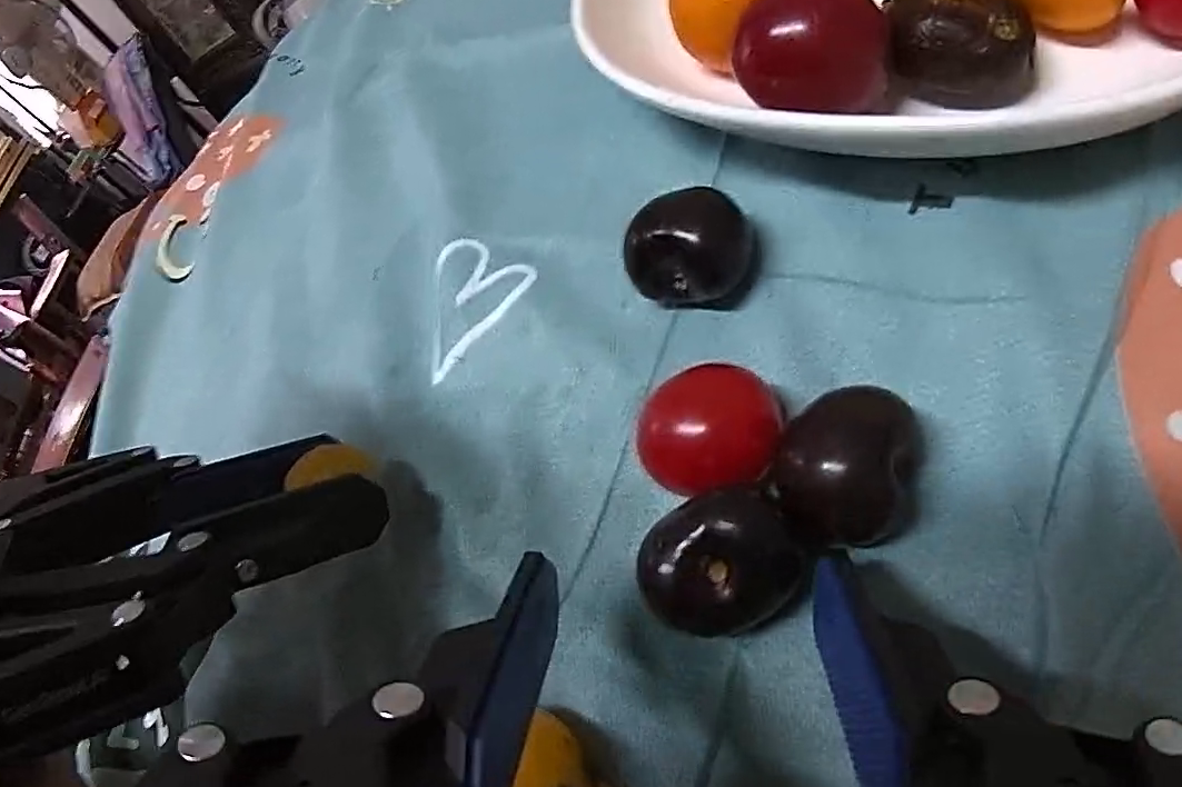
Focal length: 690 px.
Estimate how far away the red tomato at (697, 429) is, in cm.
14.2
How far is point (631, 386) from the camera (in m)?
0.17
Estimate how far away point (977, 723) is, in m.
0.07
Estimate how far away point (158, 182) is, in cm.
145.9
